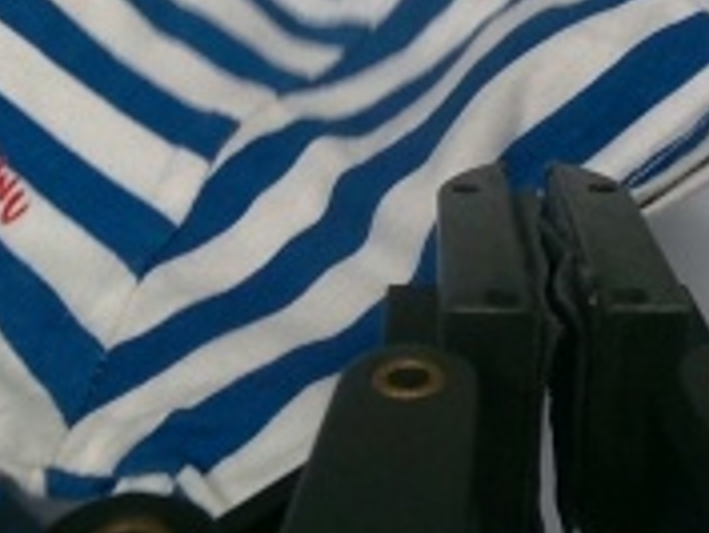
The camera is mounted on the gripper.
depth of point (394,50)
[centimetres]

Depth: 16.7 centimetres.

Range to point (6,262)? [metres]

Maybe 0.150 metres.

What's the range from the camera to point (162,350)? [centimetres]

That's 13.2 centimetres.

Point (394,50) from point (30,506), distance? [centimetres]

The distance is about 9.9 centimetres.

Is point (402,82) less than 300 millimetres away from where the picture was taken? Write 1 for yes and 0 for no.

1

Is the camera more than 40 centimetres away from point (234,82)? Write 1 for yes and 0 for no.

0

